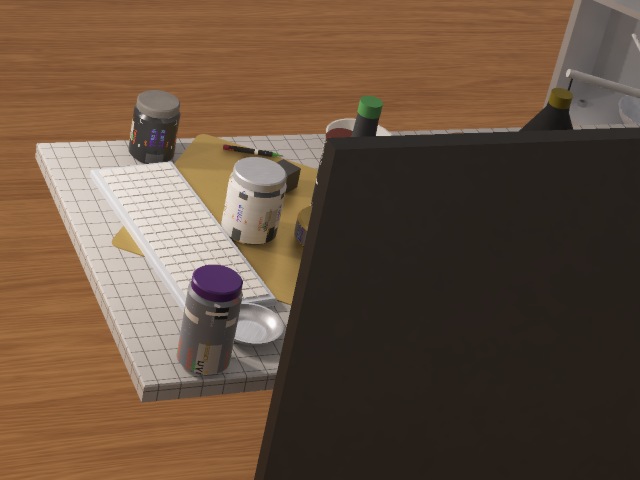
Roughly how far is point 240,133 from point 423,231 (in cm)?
282.3

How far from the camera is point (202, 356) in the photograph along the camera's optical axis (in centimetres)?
203.2

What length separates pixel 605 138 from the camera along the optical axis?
5.036ft

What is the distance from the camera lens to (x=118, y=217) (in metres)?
2.31

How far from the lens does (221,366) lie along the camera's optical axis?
205.2 cm

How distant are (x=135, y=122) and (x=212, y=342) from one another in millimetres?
524

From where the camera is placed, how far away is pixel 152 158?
2.44 metres

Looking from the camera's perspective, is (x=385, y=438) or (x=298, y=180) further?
(x=298, y=180)

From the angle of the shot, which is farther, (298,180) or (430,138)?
(298,180)

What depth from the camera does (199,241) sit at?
2275 millimetres

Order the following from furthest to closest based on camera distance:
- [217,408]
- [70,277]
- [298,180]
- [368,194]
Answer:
[70,277] → [217,408] → [298,180] → [368,194]

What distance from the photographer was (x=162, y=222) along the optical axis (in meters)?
2.30

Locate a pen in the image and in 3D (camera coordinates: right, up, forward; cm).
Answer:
[250, 151], at (-10.7, 13.7, 252.7)

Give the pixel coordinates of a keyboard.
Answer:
[174,228]

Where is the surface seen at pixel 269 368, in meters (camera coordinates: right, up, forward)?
(-0.065, -0.164, 2.092)

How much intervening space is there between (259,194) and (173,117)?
23.5 cm

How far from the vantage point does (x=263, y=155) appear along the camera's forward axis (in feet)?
8.30

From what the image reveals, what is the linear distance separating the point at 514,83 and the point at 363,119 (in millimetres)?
2829

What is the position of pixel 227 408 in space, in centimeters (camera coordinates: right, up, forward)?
(-19.0, -34.5, 335.2)
